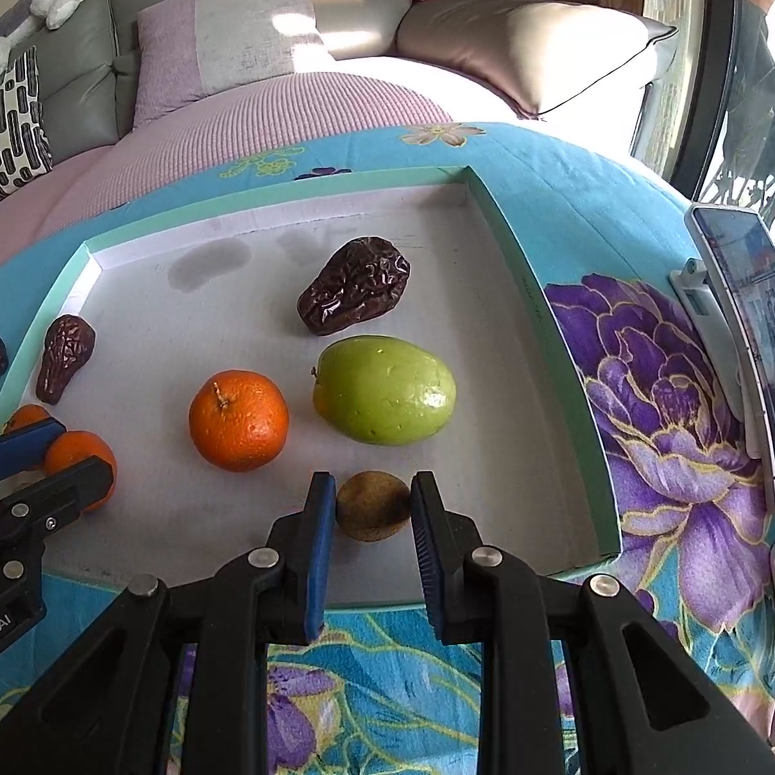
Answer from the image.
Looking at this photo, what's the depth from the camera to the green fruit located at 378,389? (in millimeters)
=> 126 millimeters
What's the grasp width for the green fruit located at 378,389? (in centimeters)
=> 4.9 centimeters
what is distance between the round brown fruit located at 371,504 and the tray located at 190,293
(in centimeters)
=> 17.4 centimeters
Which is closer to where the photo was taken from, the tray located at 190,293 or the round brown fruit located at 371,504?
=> the round brown fruit
